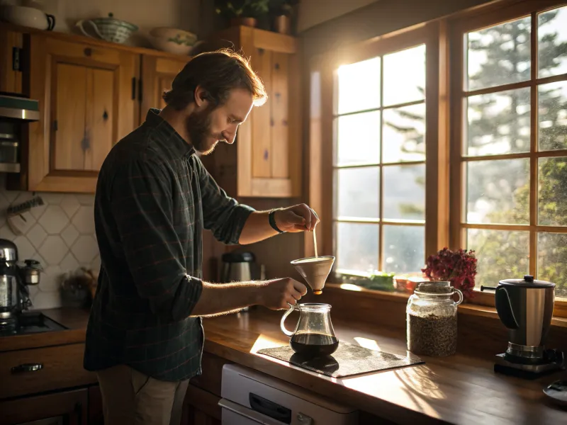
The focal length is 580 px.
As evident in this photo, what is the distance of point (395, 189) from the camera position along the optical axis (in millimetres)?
2625

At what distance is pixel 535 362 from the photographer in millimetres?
1710

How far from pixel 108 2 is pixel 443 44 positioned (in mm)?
1760

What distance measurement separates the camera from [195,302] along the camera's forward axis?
5.05ft

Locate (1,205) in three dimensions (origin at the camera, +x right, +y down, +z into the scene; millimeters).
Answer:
(-1357, -32, 2797)

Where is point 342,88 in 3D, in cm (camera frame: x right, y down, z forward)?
(30, -62, 292)

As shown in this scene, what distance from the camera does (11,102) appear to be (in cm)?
240

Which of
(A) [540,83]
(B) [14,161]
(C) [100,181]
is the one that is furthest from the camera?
(B) [14,161]

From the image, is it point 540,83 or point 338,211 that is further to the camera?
point 338,211

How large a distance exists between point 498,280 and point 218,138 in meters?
1.21

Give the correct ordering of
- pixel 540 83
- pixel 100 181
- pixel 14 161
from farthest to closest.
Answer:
pixel 14 161, pixel 540 83, pixel 100 181

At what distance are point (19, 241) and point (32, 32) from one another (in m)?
0.99

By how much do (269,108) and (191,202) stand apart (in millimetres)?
1212

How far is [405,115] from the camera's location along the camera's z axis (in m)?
2.59

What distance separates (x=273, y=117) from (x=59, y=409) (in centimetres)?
161

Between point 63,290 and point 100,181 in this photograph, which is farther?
point 63,290

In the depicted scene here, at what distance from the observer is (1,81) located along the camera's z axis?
97.6 inches

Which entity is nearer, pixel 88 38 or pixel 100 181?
pixel 100 181

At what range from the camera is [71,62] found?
8.73 ft

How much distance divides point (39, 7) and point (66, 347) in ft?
5.02

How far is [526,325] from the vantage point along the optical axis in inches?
68.8

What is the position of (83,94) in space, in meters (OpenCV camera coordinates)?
(-0.92, -0.55, 2.70)

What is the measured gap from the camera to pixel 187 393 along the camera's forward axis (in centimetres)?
239
